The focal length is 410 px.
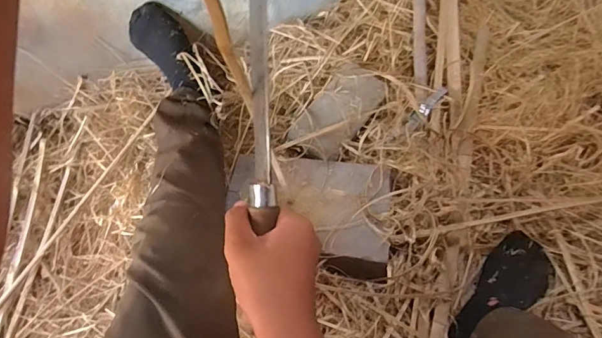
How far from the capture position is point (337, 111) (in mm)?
797

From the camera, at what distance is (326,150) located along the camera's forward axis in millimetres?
775

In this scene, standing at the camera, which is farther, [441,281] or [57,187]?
[57,187]

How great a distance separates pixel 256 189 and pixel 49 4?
0.622m

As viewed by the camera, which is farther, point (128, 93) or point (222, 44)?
point (128, 93)

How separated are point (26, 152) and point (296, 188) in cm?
60.6

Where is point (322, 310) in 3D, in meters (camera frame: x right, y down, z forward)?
(0.034, 0.232, 0.665)

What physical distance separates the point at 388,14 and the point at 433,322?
0.601m

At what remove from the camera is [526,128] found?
2.435 feet

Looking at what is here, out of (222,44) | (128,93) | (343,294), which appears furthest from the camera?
(128,93)

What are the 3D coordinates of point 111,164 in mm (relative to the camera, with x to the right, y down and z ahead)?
(-390, -8, 810)

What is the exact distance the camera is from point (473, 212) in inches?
29.48

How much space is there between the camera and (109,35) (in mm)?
790

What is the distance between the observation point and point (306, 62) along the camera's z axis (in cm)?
86.3

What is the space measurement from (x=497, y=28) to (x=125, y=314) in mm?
860

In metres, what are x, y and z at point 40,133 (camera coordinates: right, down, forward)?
(-0.571, -0.079, 0.852)

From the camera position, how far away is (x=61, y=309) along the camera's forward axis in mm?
689

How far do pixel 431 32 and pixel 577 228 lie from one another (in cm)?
44.8

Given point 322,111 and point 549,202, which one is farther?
point 322,111

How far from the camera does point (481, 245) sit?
74.0cm

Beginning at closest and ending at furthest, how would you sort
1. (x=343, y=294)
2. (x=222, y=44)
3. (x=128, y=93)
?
1. (x=222, y=44)
2. (x=343, y=294)
3. (x=128, y=93)

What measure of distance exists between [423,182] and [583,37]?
0.404m

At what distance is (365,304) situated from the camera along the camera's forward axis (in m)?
0.667
